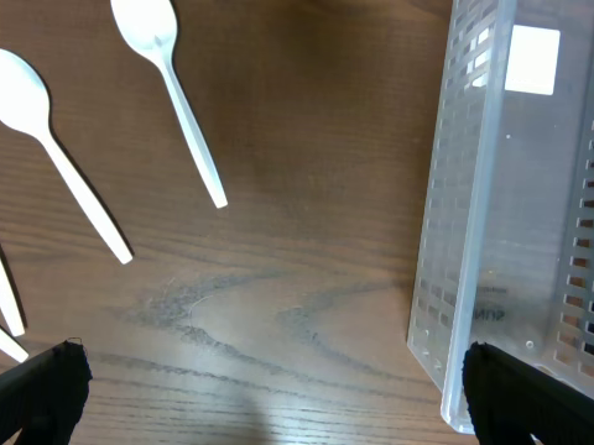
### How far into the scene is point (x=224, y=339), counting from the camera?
around 280 millimetres

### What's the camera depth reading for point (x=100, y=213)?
around 266 millimetres

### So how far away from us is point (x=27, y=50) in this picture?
around 256 millimetres

